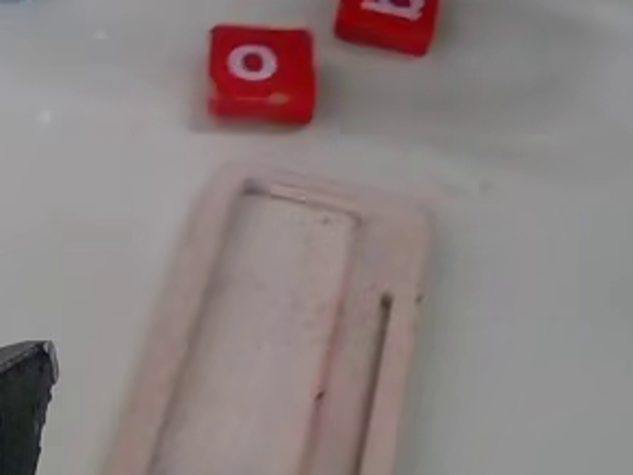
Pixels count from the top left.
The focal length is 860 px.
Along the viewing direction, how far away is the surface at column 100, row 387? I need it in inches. 7.4
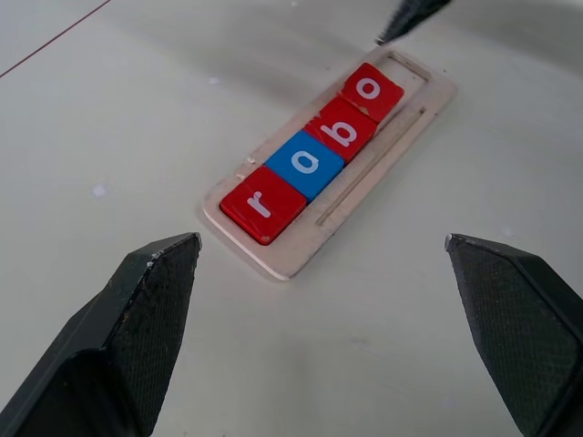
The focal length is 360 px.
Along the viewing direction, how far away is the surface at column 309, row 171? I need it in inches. 7.2
